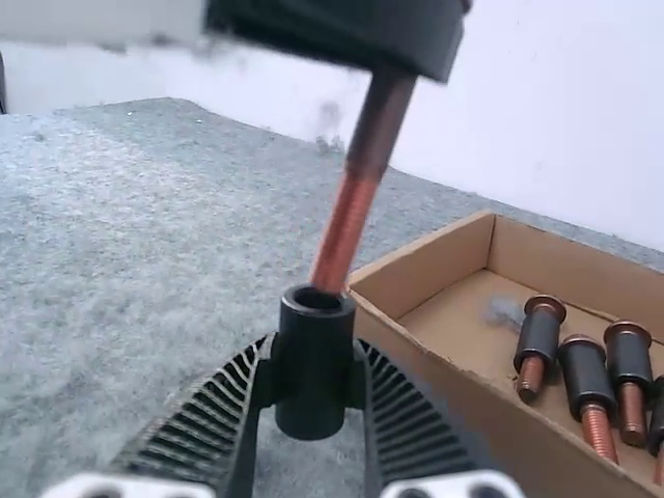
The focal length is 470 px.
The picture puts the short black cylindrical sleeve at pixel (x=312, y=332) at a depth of 0.111 metres.
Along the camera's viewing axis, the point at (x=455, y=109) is 0.442 metres out.
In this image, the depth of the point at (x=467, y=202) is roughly 0.436 metres.
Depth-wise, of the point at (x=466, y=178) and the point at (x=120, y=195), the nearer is the point at (x=120, y=195).
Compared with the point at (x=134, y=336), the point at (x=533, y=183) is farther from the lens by 0.181 metres.
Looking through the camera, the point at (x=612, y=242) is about 0.388 metres away.
